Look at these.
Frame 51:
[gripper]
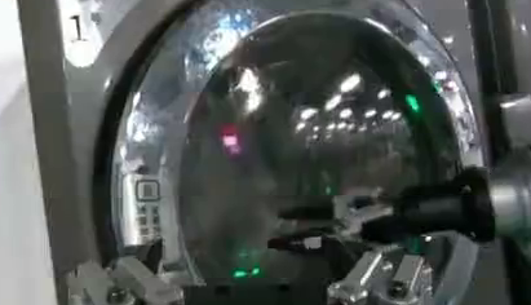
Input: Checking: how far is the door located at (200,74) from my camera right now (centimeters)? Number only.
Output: 49.9
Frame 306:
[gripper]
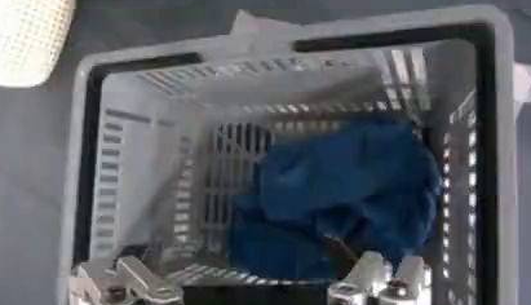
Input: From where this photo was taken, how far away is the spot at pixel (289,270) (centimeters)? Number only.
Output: 41.3
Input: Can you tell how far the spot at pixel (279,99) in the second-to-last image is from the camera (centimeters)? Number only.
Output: 56.2
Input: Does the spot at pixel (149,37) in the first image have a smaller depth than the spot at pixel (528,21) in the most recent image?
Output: No
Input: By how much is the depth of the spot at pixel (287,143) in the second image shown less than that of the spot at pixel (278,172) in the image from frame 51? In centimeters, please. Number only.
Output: 15.0
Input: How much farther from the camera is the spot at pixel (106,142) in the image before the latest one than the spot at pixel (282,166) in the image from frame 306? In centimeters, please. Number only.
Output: 6.5
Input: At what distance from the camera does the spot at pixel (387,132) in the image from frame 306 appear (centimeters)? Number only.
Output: 37.8
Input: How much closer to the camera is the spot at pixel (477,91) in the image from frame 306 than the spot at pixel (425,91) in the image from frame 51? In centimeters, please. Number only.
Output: 35.3
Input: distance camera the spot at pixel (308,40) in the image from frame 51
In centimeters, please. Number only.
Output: 56.3
